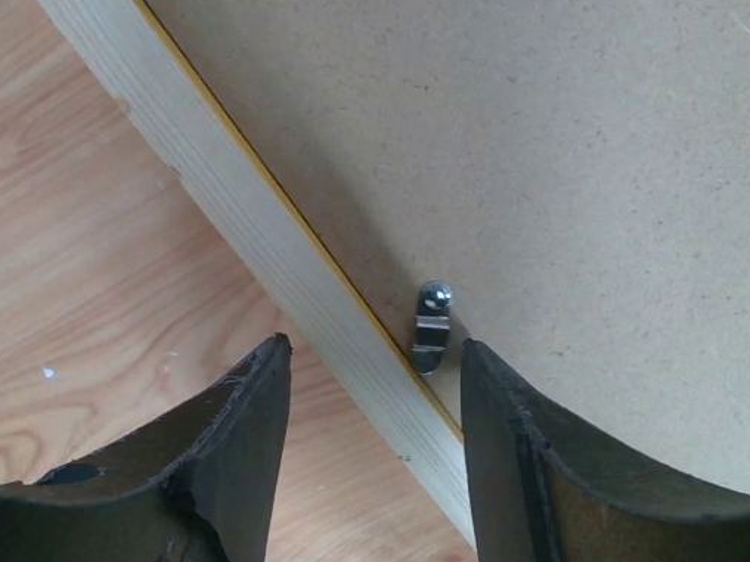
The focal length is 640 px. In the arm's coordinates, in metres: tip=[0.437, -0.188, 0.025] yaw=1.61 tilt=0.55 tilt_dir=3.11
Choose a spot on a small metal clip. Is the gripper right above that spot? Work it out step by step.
Small metal clip: at (434, 301)
Going straight down, the gripper lands at: (372, 344)
Offset right in the picture ~ 0.015 m
Offset up in the picture ~ 0.009 m
Picture right, in the arm's axes = (cos(yaw), sin(yaw)) = (cos(1.61), sin(1.61)) = (-0.039, 0.999)
Picture up, in the arm's axes = (-sin(yaw), cos(yaw)) = (-0.999, -0.039)
Move = offset right * picture right + offset up * picture up = 0.015 * (-0.039, 0.999) + 0.009 * (-0.999, -0.039) = (-0.010, 0.015) m
New position = tip + move = (0.437, -0.188) + (-0.010, 0.015) = (0.427, -0.173) m
Length of the move = sqrt((-0.010)**2 + 0.015**2) = 0.018 m
Lined up (within 0.02 m)? 0.018 < 0.02, so yes
